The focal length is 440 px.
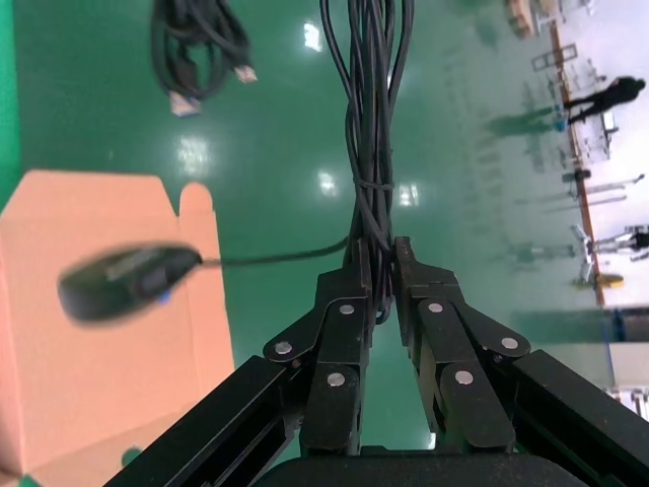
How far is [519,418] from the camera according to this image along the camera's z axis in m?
0.093

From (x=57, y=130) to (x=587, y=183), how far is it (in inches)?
186.92

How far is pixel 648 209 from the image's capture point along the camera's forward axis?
12.927ft

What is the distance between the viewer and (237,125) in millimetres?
657

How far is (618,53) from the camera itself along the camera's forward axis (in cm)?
405.0

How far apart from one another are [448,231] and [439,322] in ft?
4.516

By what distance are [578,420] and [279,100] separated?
72.4 centimetres

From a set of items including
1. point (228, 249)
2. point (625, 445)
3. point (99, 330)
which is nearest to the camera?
point (625, 445)

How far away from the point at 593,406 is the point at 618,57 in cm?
517.6

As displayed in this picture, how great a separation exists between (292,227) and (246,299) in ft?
0.539

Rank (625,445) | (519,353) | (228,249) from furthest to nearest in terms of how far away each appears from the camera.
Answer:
(228,249) > (519,353) > (625,445)

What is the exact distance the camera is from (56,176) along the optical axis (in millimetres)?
442

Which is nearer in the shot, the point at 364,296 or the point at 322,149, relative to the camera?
the point at 364,296

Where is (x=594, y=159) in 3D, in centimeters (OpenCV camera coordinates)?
(267.6, -83.1, 419.1)

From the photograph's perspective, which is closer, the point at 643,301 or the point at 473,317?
the point at 473,317

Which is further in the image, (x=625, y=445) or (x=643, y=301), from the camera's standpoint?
(x=643, y=301)

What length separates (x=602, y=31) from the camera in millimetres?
4117

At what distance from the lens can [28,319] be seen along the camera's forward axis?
0.411 metres

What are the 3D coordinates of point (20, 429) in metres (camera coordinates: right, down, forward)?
(-0.262, 0.161, 0.396)

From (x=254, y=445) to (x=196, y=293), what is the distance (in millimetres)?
469

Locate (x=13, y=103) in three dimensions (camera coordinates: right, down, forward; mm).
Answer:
(-330, -149, 492)

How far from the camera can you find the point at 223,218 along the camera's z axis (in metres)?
0.609

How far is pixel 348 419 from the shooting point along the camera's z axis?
7.9cm
